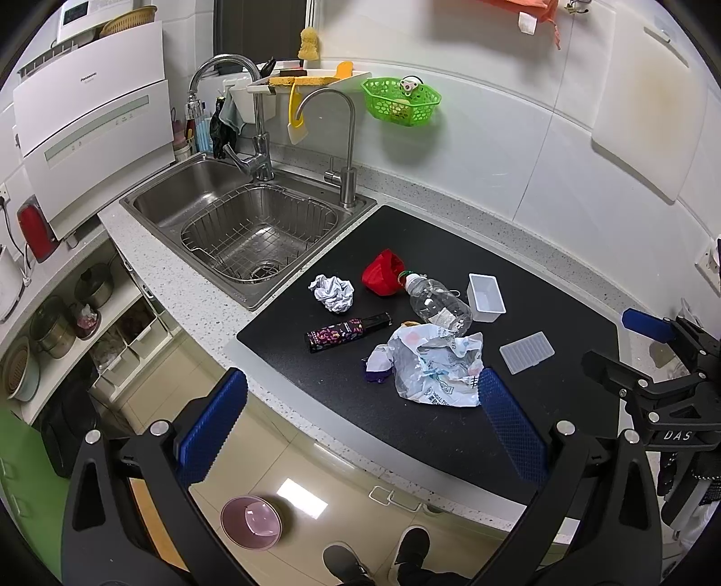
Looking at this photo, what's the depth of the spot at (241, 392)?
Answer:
~0.101 metres.
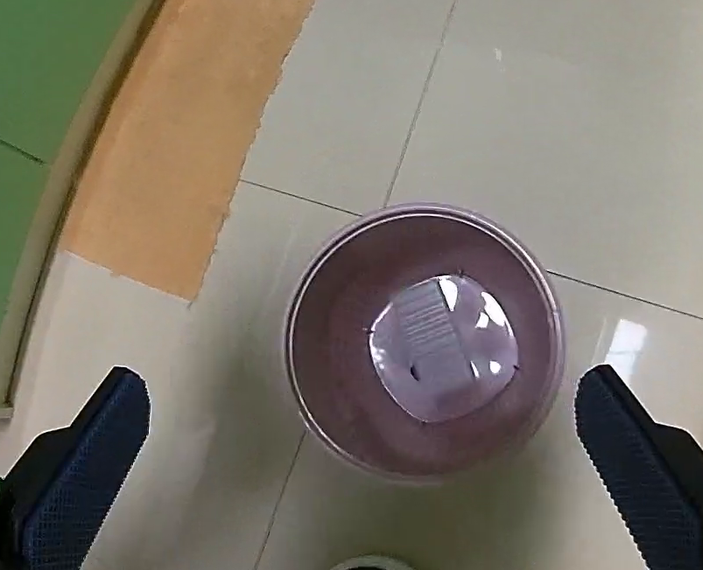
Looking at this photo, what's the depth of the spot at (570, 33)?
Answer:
~0.583 metres.
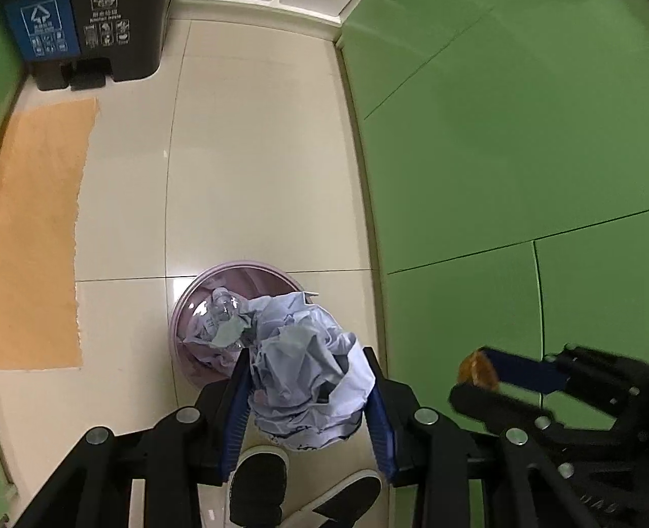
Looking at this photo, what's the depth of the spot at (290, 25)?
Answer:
~0.769 metres.
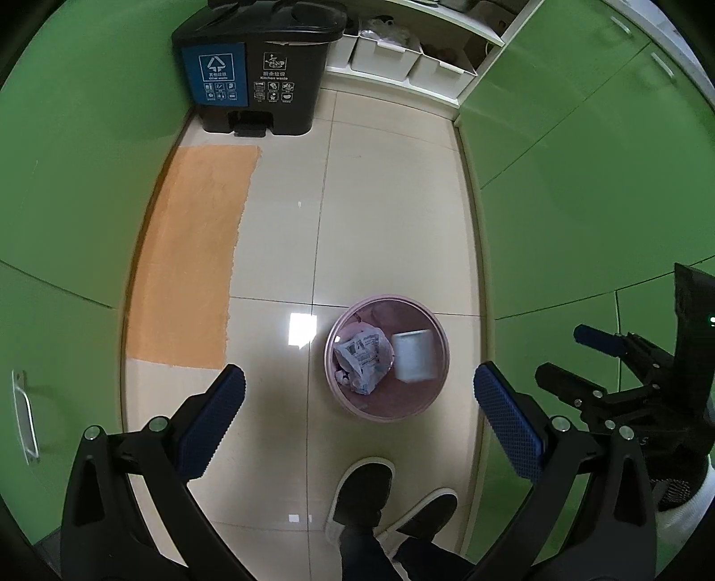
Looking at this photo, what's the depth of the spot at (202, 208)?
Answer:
~0.608 metres.
